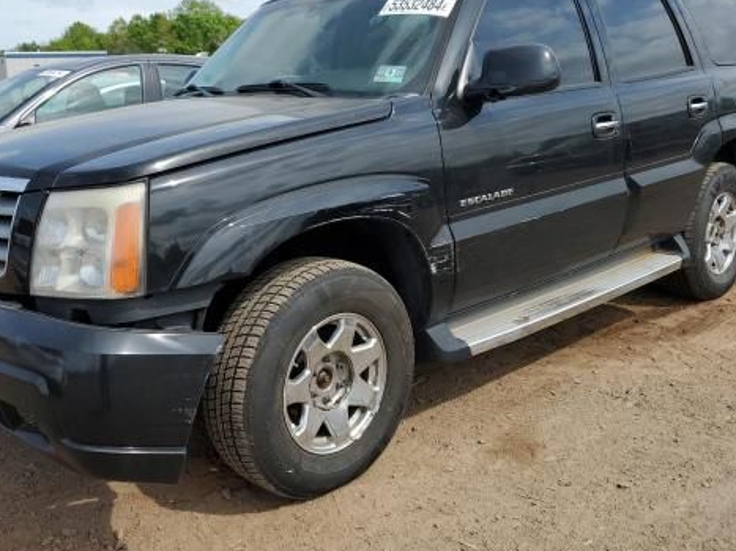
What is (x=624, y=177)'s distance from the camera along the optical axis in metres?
4.12

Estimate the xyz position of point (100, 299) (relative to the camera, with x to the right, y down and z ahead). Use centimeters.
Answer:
(-81, 7, 245)

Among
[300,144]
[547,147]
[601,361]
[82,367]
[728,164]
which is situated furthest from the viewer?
[728,164]

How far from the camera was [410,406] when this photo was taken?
385 centimetres

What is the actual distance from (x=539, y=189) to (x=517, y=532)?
59.1 inches

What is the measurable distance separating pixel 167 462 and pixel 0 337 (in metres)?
0.64

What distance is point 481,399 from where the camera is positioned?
3924 mm

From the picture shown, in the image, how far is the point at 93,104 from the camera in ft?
20.9

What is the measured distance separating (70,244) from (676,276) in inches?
149

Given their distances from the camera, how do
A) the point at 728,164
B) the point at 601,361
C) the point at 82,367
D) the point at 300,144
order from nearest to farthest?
the point at 82,367 → the point at 300,144 → the point at 601,361 → the point at 728,164

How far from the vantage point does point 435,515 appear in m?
2.96

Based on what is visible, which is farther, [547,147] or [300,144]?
[547,147]

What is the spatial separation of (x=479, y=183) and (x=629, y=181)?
3.80 feet

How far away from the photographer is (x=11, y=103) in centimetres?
611

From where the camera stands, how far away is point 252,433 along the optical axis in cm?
268

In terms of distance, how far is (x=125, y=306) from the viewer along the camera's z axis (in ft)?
8.07

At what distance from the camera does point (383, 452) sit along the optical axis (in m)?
3.36

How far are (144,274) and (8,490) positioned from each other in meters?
1.33

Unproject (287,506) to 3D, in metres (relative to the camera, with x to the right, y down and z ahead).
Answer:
(-0.30, 0.85, 3.03)

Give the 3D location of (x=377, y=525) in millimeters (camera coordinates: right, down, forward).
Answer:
(31, 870, 2898)

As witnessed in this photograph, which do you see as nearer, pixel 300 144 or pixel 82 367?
pixel 82 367

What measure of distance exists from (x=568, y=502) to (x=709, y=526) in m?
0.46
